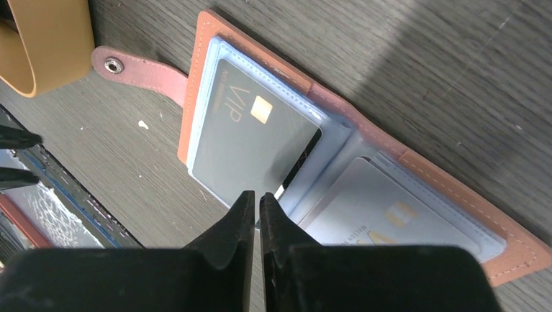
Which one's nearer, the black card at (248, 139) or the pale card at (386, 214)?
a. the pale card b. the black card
a
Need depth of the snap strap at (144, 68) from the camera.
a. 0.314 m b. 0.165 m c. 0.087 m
b
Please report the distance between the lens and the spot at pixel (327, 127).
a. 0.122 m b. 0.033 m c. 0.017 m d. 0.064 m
a
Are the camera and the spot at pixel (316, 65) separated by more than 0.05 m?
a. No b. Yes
b
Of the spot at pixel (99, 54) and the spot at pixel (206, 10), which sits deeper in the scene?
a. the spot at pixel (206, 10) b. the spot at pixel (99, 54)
b
